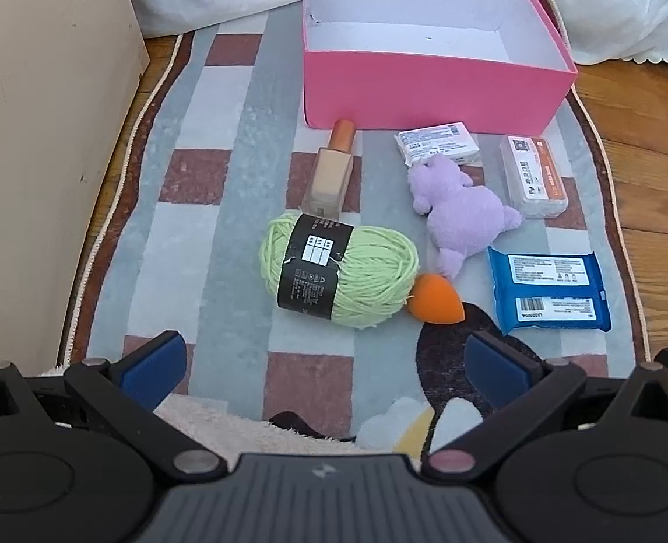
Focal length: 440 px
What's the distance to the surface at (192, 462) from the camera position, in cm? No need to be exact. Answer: About 6 cm.
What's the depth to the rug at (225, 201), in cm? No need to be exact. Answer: Somewhere near 41 cm.
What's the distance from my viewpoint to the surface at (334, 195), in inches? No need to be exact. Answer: The surface at (334, 195) sits about 15 in away.
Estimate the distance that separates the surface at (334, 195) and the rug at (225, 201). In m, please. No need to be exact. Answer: 0.11 m or so.
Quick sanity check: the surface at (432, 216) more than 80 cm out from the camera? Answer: nope
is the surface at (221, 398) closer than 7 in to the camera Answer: nope
